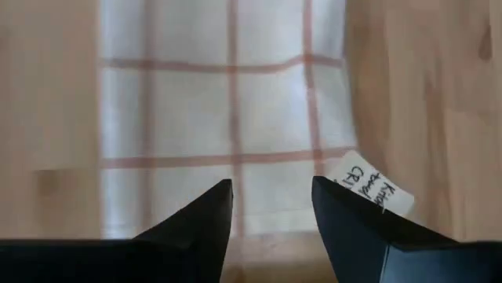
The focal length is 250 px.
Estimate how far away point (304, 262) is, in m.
0.179
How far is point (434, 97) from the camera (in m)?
0.191
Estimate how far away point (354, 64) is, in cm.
18.5
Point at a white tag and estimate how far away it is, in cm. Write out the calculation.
Location: (369, 187)
Endpoints: (337, 162), (414, 203)
Apparent span = √((414 − 337)² + (203 − 162)²) = 87 px
Actual span ≈ 6.6 cm
Distance = focal length × actual span ÷ apparent span = 250 × 6.6 ÷ 87 = 19.0 cm
